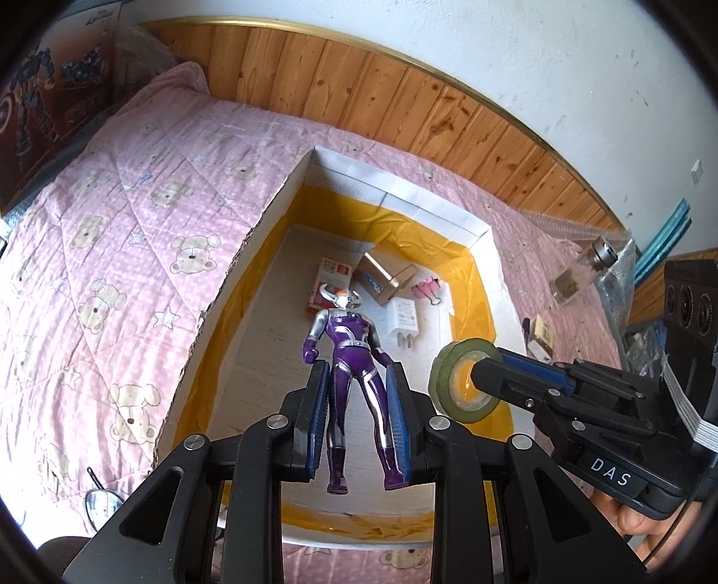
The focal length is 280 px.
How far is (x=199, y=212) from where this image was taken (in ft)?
1.00

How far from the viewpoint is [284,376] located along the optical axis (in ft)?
0.80

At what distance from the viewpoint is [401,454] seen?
2.89 inches

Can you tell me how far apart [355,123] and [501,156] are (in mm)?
379

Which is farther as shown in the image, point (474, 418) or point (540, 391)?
point (474, 418)

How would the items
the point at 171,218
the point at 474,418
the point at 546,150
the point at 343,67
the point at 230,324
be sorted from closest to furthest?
the point at 474,418
the point at 230,324
the point at 171,218
the point at 343,67
the point at 546,150

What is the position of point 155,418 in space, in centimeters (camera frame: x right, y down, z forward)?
(-17.2, 10.3, 17.6)

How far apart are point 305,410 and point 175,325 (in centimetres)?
21.2

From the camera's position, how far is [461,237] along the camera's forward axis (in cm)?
31.3

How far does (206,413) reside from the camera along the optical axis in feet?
0.53

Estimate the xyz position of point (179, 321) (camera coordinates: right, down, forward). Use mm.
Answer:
(-171, 23, 231)

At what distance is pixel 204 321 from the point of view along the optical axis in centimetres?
12.1

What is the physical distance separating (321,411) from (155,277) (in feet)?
0.86

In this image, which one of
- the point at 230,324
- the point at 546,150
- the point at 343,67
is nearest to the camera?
the point at 230,324

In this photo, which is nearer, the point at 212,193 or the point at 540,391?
the point at 540,391

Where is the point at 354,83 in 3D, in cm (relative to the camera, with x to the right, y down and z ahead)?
(-0.2, -47.5, 47.9)

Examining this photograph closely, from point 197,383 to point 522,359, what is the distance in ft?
0.63

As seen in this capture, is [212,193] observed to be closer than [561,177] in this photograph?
Yes

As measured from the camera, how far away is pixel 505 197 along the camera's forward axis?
0.67 meters

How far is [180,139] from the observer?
373 mm

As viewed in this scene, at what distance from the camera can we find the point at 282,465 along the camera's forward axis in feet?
0.22

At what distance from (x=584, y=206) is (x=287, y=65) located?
0.93 m

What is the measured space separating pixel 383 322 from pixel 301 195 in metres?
0.17
